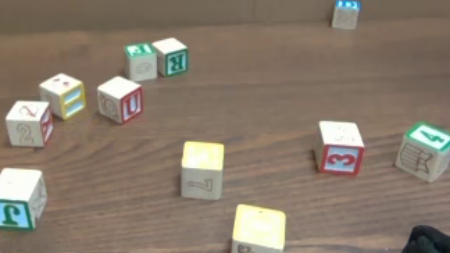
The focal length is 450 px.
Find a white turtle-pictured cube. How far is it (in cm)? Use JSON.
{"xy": [29, 118], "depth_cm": 38.3}
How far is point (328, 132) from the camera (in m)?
0.357
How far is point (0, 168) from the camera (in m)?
0.374
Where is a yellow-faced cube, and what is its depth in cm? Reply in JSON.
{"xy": [203, 153], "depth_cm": 33.6}
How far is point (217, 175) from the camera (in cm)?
32.5
